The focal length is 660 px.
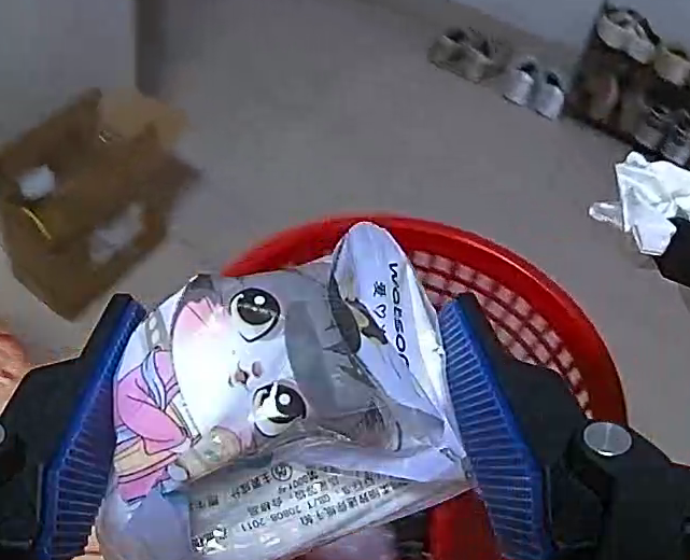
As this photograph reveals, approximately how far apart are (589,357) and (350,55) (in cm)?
155.8

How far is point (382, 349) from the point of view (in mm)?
109

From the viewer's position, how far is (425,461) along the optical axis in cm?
11.1

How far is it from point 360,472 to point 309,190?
126.7cm

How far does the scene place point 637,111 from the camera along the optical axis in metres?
1.565

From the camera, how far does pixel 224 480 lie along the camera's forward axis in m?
0.101

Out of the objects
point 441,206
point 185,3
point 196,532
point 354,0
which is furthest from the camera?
point 354,0

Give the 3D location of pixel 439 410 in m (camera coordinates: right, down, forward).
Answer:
(0.016, 0.022, 0.110)

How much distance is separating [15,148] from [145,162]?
8.45 inches

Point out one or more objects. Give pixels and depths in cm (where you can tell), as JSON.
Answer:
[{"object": "silver snack wrapper", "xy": [279, 434], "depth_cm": 9.6}, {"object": "tissue", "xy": [665, 193], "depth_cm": 18.0}, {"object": "open cardboard box", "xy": [83, 189], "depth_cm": 95.2}, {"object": "red mesh basket", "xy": [547, 306]}]

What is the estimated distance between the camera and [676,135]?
154.2 centimetres

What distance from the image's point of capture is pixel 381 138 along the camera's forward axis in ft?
4.939

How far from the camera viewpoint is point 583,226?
141.4 centimetres

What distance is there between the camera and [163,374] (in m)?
0.100

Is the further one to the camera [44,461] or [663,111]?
[663,111]

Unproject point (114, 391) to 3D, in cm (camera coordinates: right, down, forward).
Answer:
(-3.6, 1.9, 10.0)

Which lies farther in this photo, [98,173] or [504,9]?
[504,9]

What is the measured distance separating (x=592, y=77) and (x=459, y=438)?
1.708m
